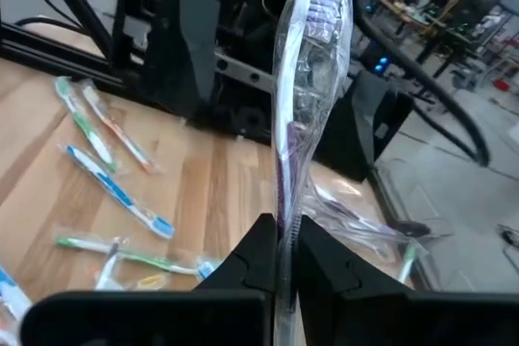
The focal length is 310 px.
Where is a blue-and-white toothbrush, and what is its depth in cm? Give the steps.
Location: (157, 224)
Endpoints: (66, 149), (171, 236)
Apparent size = √((171 - 66)² + (236 - 149)²) = 136 px
Real size ≈ 18.0 cm
Depth = focal length · real size / apparent size = 310 · 18.0 / 136 = 41.0 cm
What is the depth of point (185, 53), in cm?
14.2
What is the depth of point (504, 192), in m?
3.616
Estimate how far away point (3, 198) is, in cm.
33.0
